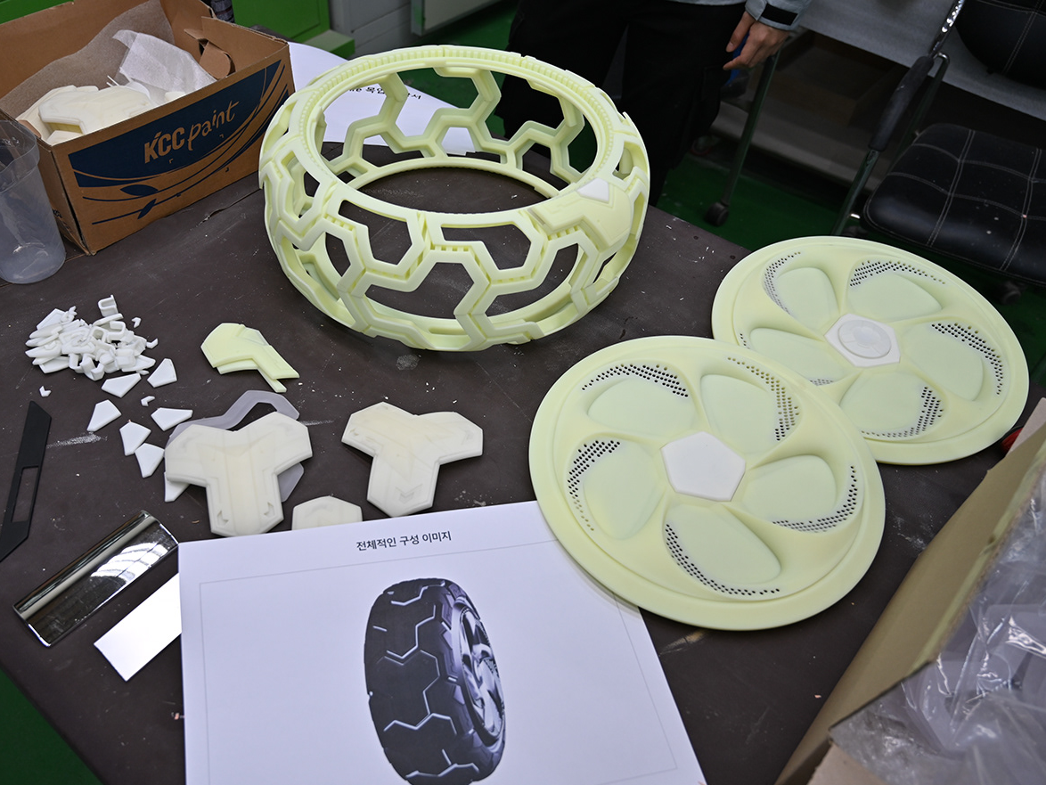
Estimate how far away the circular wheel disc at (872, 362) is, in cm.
103.3
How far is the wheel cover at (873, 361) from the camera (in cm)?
103.3
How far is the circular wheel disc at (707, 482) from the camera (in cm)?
89.3
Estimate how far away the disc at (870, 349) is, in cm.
103.3
